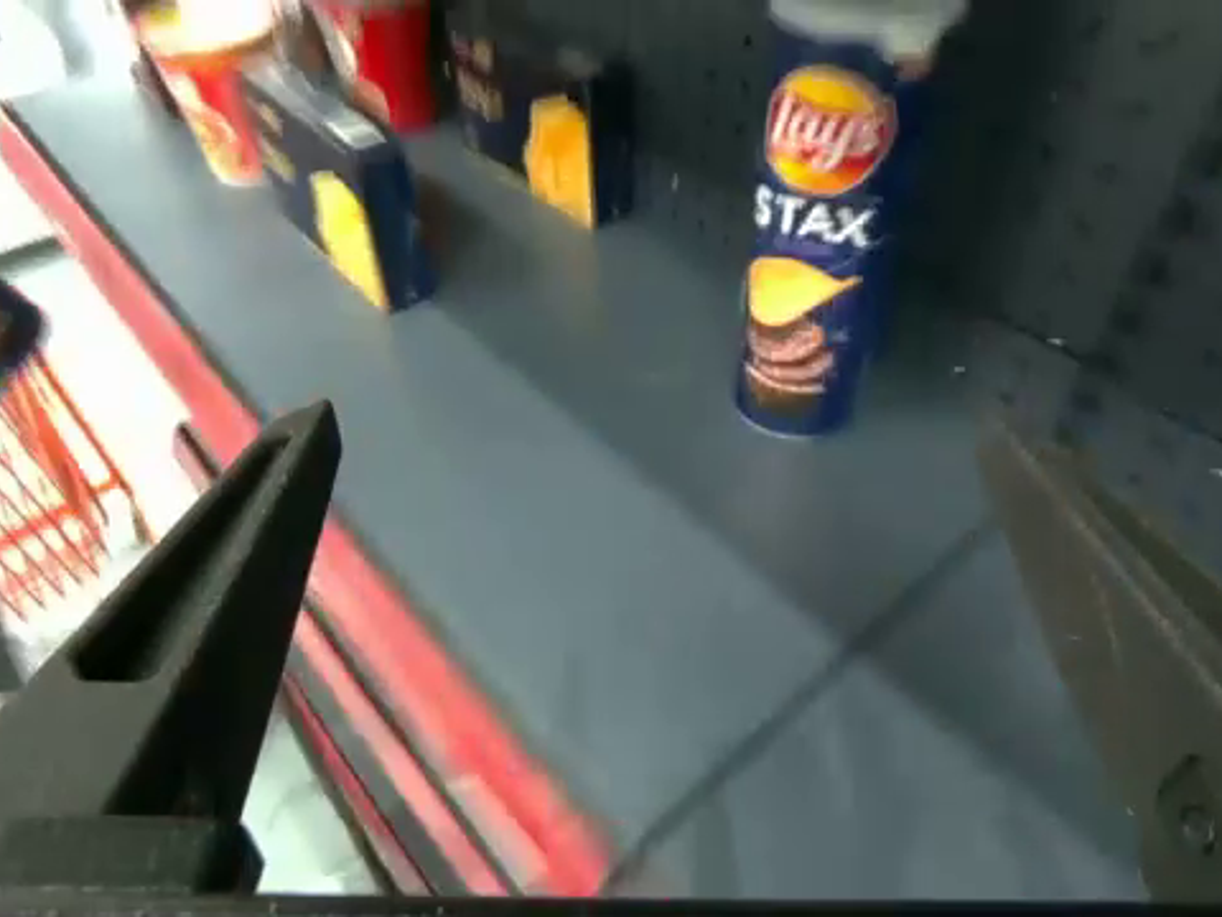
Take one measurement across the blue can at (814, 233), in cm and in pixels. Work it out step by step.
Actual size ~ 5.9 cm
Edge pixels: (757, 225), (893, 244)
Size in pixels = sqrt((893 - 757)**2 + (244 - 225)**2) = 137 px
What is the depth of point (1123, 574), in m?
0.089
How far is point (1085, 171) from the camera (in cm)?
35.9
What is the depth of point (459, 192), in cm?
62.4
